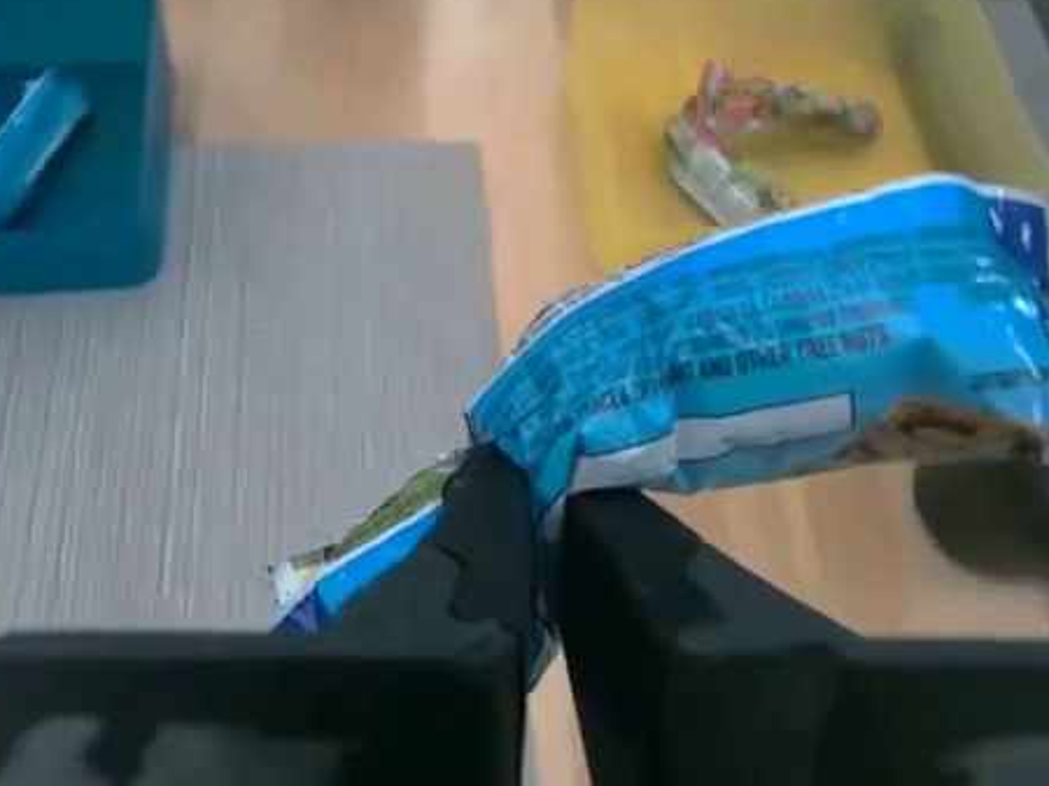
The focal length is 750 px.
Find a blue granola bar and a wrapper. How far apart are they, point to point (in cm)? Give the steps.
Blue granola bar: pixel (805, 367), depth ≈ 8.7 cm
Wrapper: pixel (523, 441), depth ≈ 9.6 cm
Gap across the image ≈ 3.4 cm
Depth gap = 9.6 - 8.7 = 0.9 cm
Straight-line distance = √(gap across the image² + depth gap²) = √(3.4² + 0.9²) = 3.5 cm
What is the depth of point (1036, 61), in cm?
179.3
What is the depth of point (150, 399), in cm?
38.7
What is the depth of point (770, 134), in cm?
49.2
